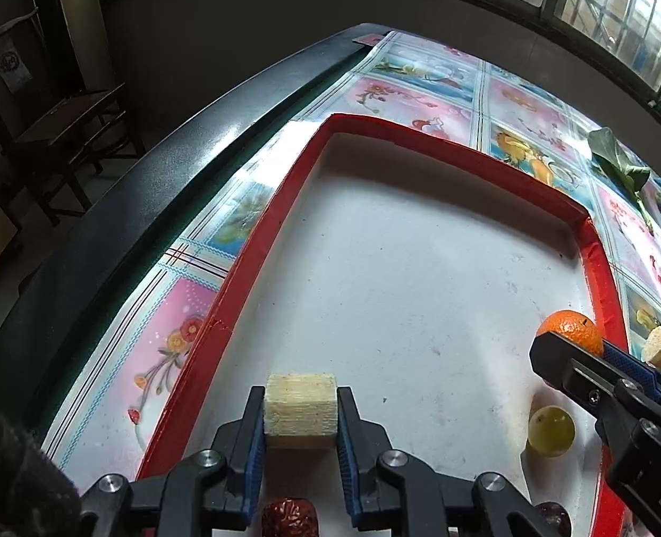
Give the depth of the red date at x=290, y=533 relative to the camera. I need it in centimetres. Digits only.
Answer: 7.7
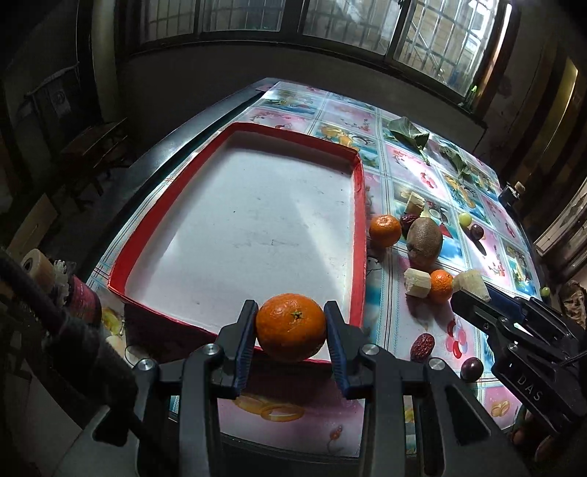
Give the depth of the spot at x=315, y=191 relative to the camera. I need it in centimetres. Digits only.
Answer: 27.0
